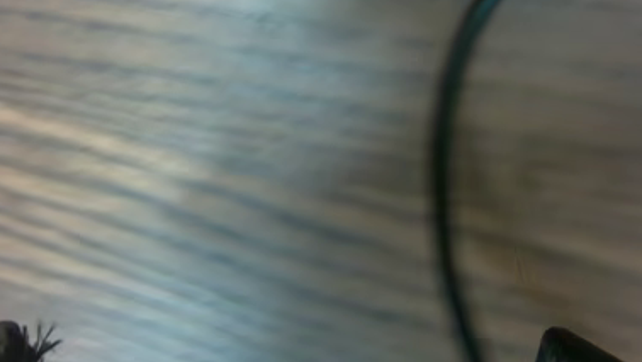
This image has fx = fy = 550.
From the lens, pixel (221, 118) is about 13.5 centimeters away.
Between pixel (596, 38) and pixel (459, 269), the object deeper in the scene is pixel (459, 269).
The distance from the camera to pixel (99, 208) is 14.6 centimeters.
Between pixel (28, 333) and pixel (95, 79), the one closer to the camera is pixel (95, 79).
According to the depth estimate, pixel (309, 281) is 14.6 centimeters from the camera.
